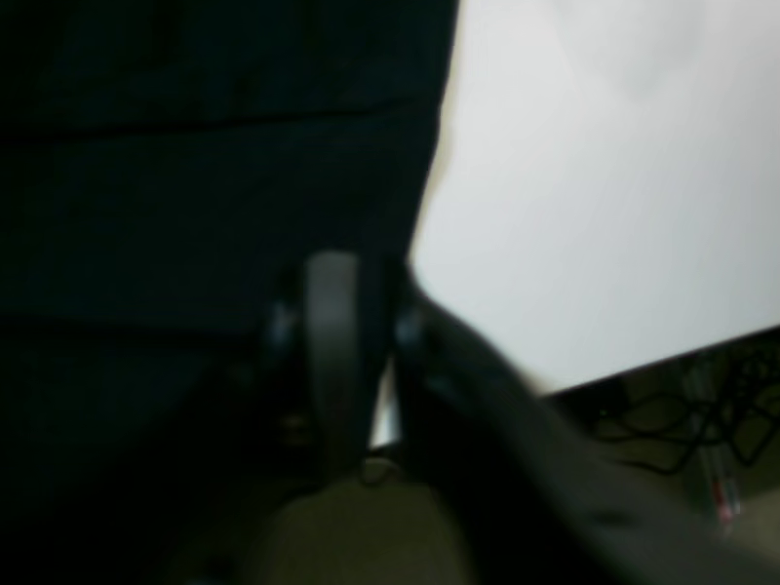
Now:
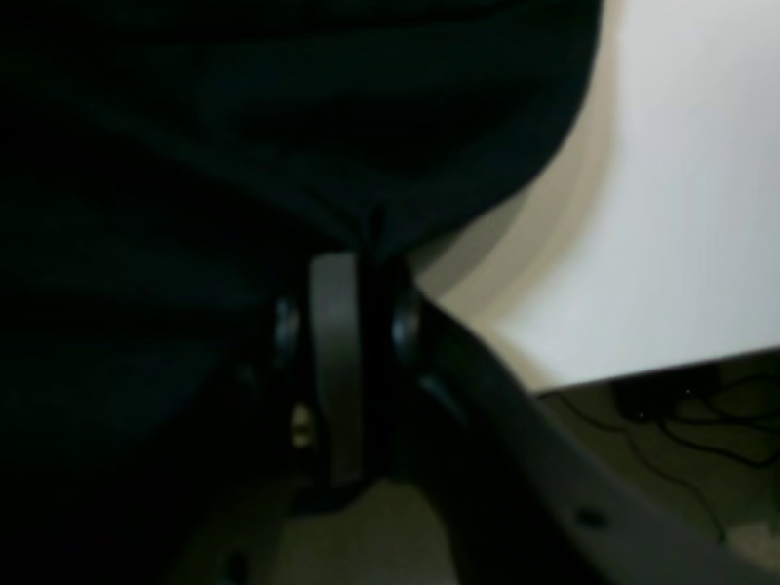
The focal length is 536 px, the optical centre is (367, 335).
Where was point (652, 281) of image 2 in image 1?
[555, 323]
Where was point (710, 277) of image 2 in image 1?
[592, 317]
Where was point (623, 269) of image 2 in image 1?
[535, 316]
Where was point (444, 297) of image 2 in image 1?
hidden
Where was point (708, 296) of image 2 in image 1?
[593, 330]
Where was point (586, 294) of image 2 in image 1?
[512, 336]
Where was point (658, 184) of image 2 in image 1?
[551, 257]
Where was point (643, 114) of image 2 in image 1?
[535, 210]
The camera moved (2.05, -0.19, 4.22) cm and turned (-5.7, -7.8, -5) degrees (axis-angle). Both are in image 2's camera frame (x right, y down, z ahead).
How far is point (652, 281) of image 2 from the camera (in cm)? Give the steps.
Same point in image 1: (555, 323)
Lens distortion: small
Without the rotation = (555, 323) rotated by (5.7, 7.8, 5) degrees = (646, 288)
Parallax in y = 288 - 281 = 7 px, too small to triangulate
Depth by eye ~ 12.4 cm
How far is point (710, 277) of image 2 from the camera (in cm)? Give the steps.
Same point in image 1: (592, 317)
Lens distortion: small
Without the rotation = (592, 317) rotated by (5.7, 7.8, 5) degrees = (689, 285)
Parallax in x = 689 - 710 = -21 px
Pixels from centre = 689 - 367 = 322 px
Depth = (focal length * move right - pixels from centre * move ahead) / parallax = (536 * 2.05 - 322 * 4.22) / (-21) = (1098.8 - 1358.84) / (-21) = -260.04 / (-21) = 12.4 cm
